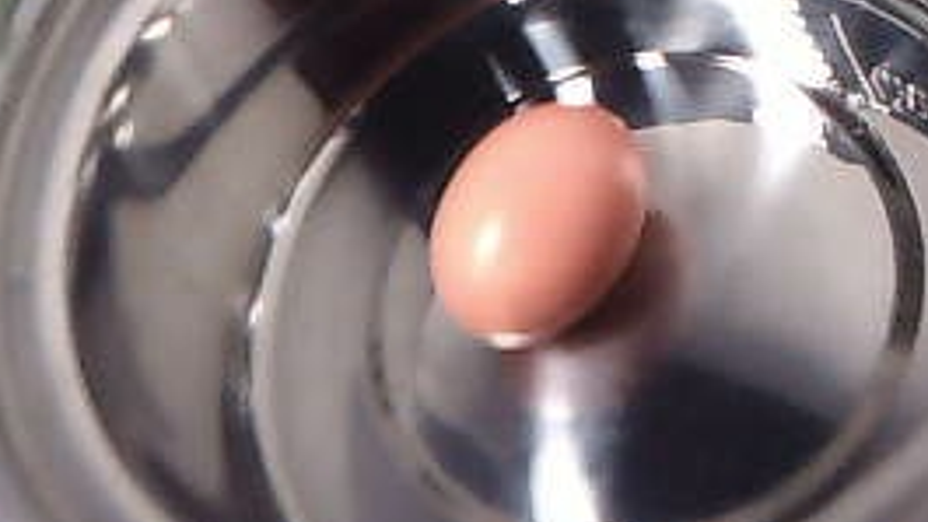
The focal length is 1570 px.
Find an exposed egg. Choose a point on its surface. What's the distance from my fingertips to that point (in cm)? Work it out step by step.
Where the fingertips would meet: pixel (471, 482), depth: about 13.4 cm
Exposed egg: pixel (541, 222), depth: about 33.5 cm
Ahead = object depth - fingertip depth = 33.5 - 13.4 = 20.1 cm
Right of the fingertips: about 1.5 cm
Down from the fingertips: about -1.6 cm
Distance = sqrt(ahead^2 + right^2 + down^2) = sqrt(20.1^2 + 1.5^2 + (-1.6)^2) = 20.2 cm
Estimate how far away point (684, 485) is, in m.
0.344
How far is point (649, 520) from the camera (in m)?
0.343
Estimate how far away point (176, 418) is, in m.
0.335
